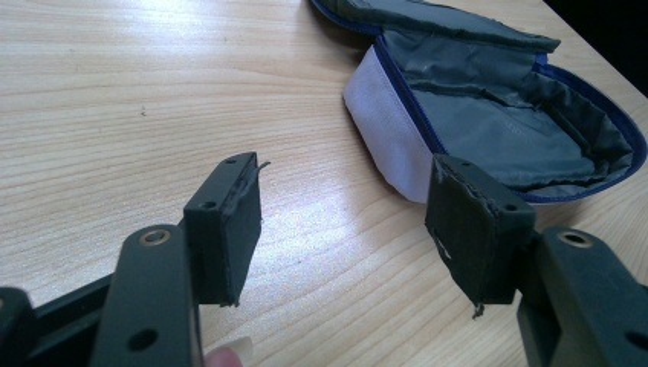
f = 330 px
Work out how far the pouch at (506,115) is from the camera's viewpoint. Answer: About 26.5 cm
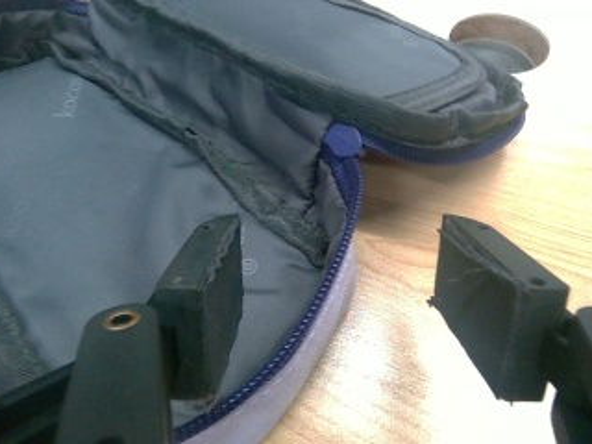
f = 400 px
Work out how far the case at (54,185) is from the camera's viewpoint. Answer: About 16.6 cm
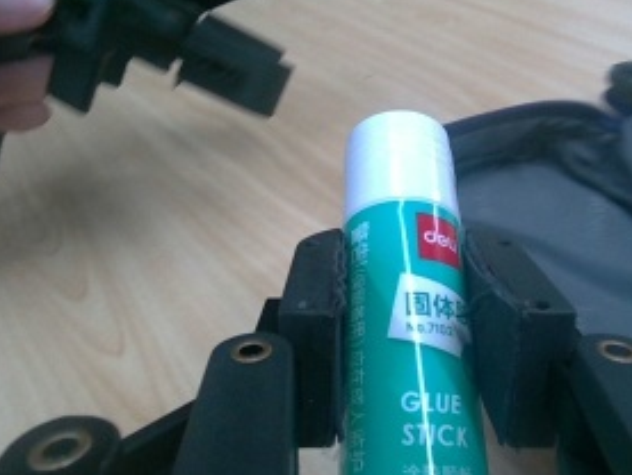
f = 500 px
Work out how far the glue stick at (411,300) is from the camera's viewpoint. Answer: About 8.4 cm
